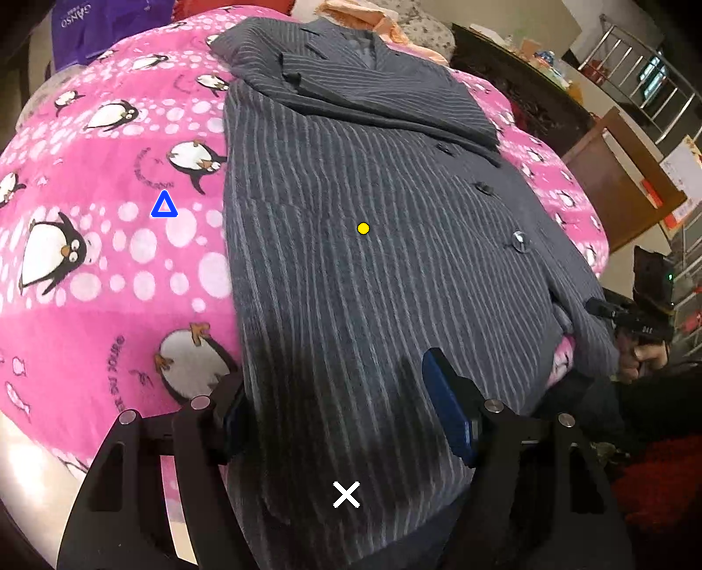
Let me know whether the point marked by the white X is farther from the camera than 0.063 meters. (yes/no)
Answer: yes
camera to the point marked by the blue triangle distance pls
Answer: From the viewpoint of this photo, the point marked by the blue triangle is 0.125 meters away.
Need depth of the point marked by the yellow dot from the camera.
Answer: The camera is separated from the point marked by the yellow dot by 0.162 meters.
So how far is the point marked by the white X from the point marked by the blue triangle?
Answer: The actual distance between the point marked by the white X and the point marked by the blue triangle is close to 0.173 meters.
